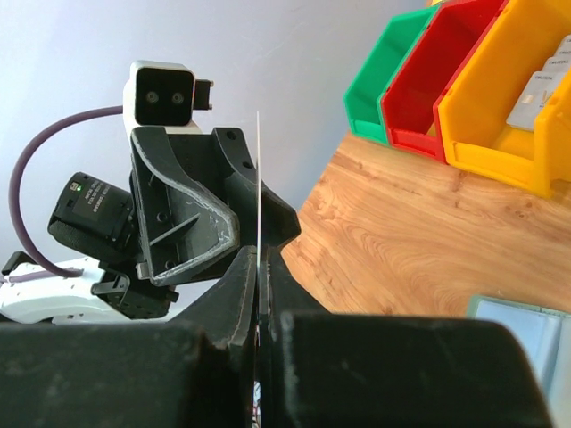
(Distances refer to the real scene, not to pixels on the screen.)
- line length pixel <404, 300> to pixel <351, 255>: 130 millimetres.
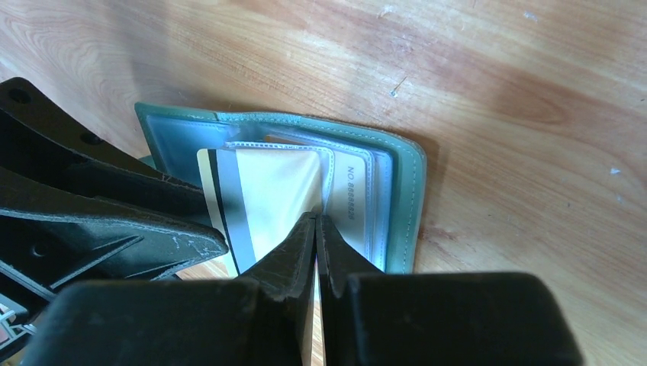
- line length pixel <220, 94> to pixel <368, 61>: 85 millimetres.
